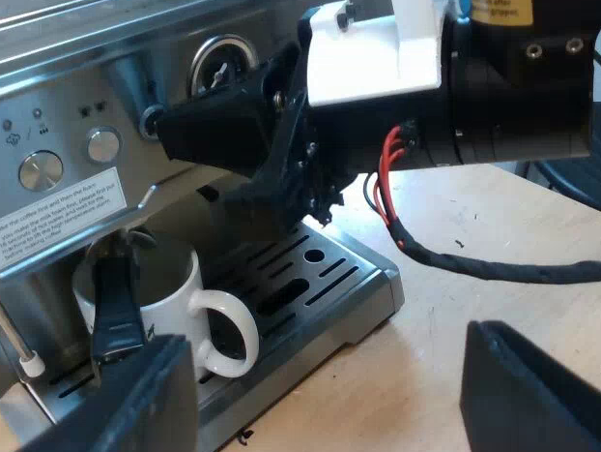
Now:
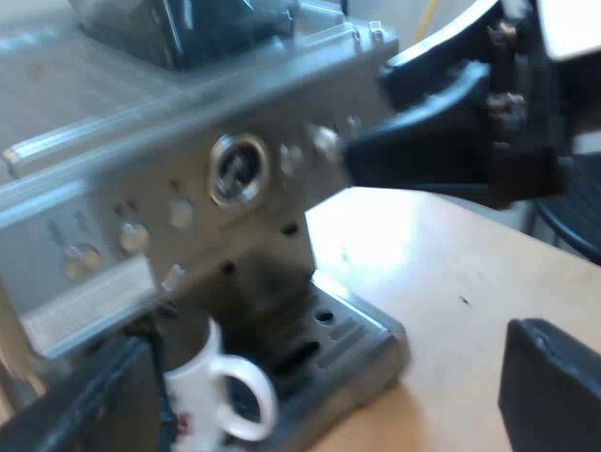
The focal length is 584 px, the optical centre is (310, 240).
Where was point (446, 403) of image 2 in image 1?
[437, 344]
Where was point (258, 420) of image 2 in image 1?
[240, 358]
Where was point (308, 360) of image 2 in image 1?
[295, 297]
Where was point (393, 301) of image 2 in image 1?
[385, 241]
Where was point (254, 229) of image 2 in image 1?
hidden
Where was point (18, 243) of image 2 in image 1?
out of view
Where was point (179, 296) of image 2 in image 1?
[158, 225]
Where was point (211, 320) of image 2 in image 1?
[193, 254]
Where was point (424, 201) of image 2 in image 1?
hidden
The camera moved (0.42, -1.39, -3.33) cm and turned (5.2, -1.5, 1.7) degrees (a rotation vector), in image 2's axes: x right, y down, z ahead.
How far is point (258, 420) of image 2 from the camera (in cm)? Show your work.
Match in image 1: (240, 358)
Lens distortion: small
Corrected for the turn = (240, 358) rotated by (-5.2, 1.5, -1.7) degrees = (258, 416)
Parallax in y = 416 - 420 = -4 px, too small to triangulate
Depth by eye: about 46.0 cm
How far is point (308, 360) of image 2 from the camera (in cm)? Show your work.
Match in image 1: (295, 297)
Lens distortion: small
Corrected for the turn = (295, 297) rotated by (-5.2, 1.5, -1.7) degrees = (313, 351)
Parallax in y = 351 - 360 = -9 px, too small to triangulate
Depth by eye: about 52.5 cm
